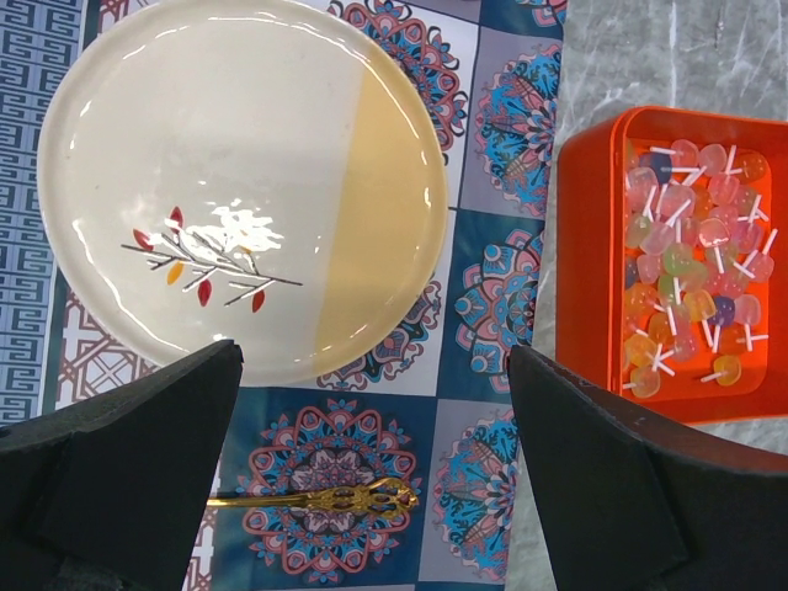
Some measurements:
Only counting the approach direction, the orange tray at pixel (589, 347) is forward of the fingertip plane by 0.082 meters.
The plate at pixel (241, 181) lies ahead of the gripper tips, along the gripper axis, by 0.129 meters.
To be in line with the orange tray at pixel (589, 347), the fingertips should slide 0.124 meters right.
